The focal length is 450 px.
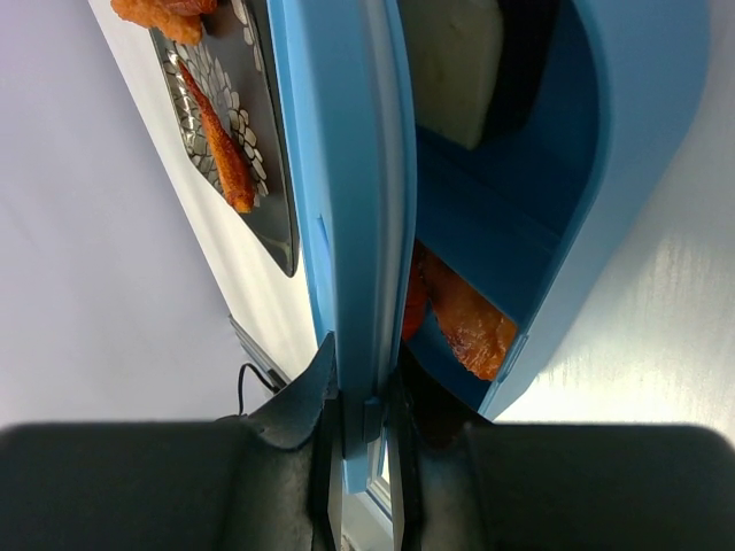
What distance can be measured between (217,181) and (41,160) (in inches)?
18.58

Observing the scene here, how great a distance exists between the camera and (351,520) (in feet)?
2.721

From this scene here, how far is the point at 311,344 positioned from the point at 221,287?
41.0cm

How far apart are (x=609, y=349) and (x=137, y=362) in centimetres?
88.5

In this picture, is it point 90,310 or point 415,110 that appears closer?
point 415,110

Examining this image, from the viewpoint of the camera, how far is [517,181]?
0.476 feet

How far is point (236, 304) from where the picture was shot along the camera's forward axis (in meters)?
0.772

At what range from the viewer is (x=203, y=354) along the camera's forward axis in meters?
0.924

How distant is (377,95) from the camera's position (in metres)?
0.061

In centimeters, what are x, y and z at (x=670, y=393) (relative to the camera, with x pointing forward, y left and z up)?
(13.8, -9.3, -3.5)

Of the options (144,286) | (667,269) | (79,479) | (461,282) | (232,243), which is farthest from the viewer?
(144,286)

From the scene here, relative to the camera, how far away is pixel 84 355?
792 mm

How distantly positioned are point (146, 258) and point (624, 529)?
88.1cm

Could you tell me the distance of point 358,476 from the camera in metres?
0.128

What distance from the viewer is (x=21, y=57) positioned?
62.4 cm

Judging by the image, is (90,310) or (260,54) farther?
(90,310)

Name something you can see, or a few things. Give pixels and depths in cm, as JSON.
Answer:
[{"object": "pale beige-white block", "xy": [453, 59], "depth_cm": 11.2}, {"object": "blue lid", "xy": [345, 207], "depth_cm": 6.7}]

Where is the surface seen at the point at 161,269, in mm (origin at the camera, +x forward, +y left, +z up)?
(821, 387, 21)
